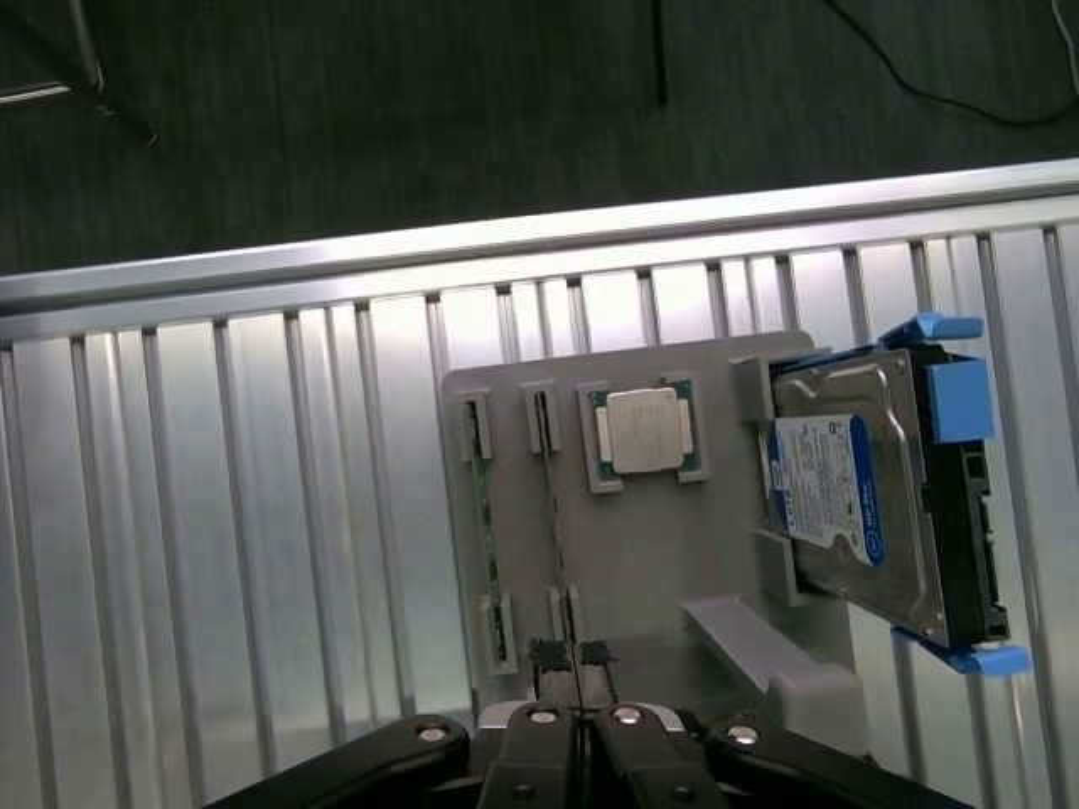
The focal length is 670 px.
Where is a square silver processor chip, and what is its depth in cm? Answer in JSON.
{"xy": [643, 420], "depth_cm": 35.2}
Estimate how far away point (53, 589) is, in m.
0.36
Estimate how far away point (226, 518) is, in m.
0.36
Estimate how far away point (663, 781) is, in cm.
8.5
